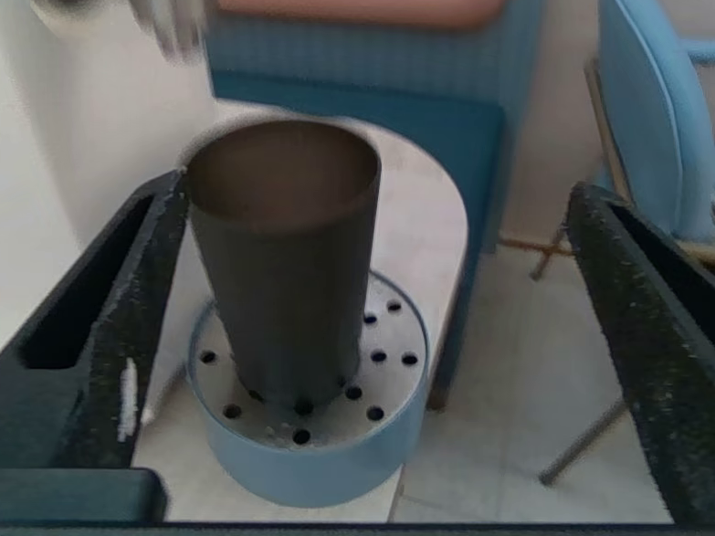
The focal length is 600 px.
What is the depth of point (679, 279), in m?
0.11
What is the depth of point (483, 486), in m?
1.00
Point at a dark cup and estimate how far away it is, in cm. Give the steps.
Pixel: (283, 176)
Opposite edges: (257, 395), (289, 120)
Apparent size = √((289 − 257)² + (395 − 120)²) = 277 px
Real size ≈ 13.7 cm
Depth = focal length × real size ÷ apparent size = 600 × 13.7 ÷ 277 = 29.7 cm
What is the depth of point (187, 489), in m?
0.32
